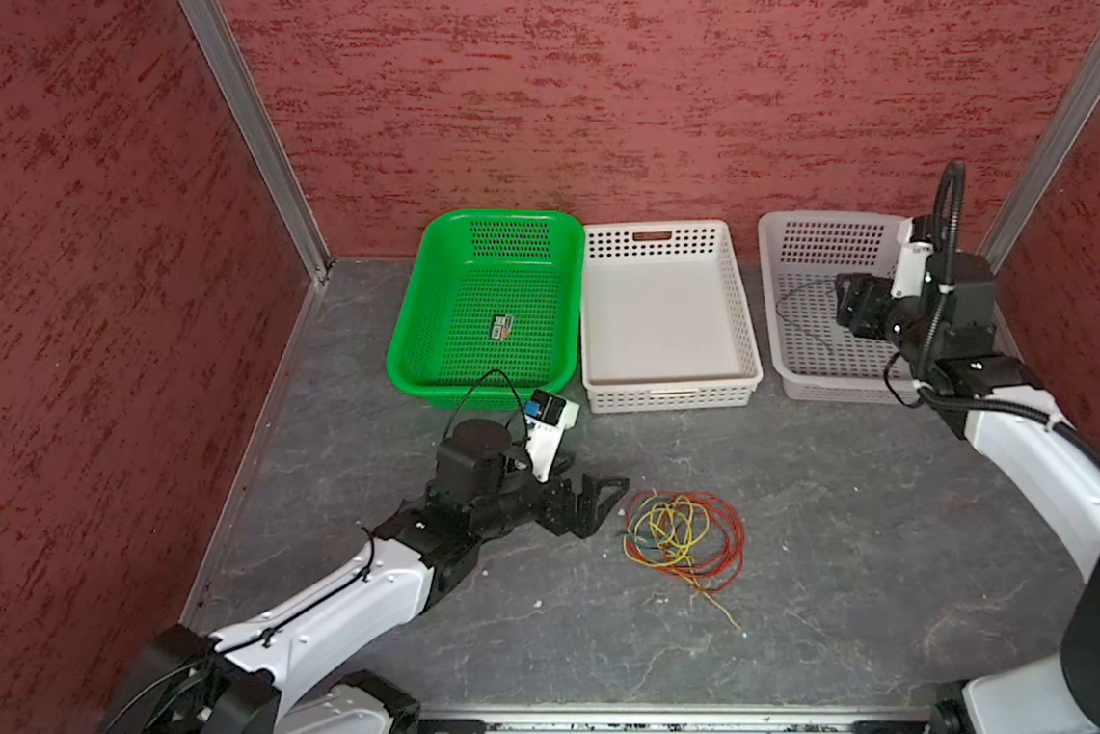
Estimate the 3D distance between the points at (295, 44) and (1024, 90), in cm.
104.9
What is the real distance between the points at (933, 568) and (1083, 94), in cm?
70.6
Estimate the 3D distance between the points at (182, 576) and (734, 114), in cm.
99.6
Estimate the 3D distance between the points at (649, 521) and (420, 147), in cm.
66.9
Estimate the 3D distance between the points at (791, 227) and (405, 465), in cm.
73.1
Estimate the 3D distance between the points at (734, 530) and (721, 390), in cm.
19.8
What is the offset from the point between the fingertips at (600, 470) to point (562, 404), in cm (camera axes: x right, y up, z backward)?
-3.8, 8.7, 7.9
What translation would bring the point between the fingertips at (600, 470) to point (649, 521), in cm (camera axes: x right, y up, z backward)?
6.2, -8.3, -7.7
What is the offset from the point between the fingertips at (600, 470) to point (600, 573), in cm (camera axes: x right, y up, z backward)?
-0.2, -14.1, -5.0
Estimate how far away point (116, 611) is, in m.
0.773
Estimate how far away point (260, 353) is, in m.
1.099
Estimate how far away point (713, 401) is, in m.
1.038
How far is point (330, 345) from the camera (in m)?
1.139
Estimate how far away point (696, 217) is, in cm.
121.3
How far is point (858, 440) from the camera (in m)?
1.025
